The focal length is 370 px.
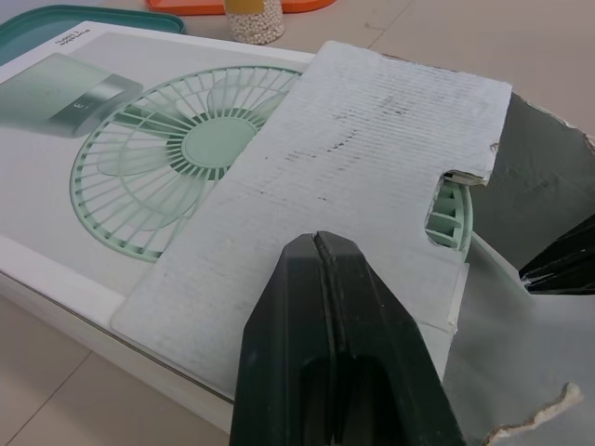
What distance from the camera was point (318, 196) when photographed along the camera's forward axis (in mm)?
115

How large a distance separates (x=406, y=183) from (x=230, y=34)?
0.332 metres

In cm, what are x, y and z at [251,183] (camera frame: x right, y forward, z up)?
(-1.5, 12.1, 1.3)

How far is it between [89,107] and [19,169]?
0.134 feet

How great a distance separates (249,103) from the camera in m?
0.154

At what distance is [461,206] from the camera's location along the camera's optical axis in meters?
0.113

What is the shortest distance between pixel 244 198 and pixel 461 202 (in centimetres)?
6.9

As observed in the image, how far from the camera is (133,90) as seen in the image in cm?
16.7

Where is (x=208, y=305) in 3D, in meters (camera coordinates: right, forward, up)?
(-0.023, 0.095, -0.021)

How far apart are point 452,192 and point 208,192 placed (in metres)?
0.081

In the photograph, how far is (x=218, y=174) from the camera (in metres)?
0.129

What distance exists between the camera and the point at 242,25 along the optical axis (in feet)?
1.093

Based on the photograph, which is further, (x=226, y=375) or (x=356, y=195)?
(x=356, y=195)

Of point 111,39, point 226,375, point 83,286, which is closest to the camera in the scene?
point 226,375

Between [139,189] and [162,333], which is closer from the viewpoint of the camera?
[162,333]

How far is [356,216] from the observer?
0.359ft

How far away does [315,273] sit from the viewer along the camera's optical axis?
78mm

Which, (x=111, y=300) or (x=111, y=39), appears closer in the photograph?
(x=111, y=300)

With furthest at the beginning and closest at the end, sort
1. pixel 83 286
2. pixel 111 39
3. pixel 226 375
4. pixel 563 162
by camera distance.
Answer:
1. pixel 111 39
2. pixel 563 162
3. pixel 83 286
4. pixel 226 375

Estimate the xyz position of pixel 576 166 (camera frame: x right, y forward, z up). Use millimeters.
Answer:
(106, 135, 22)

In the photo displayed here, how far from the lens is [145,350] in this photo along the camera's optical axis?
89 millimetres

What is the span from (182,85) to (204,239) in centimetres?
9.3

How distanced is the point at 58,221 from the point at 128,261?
0.035 meters
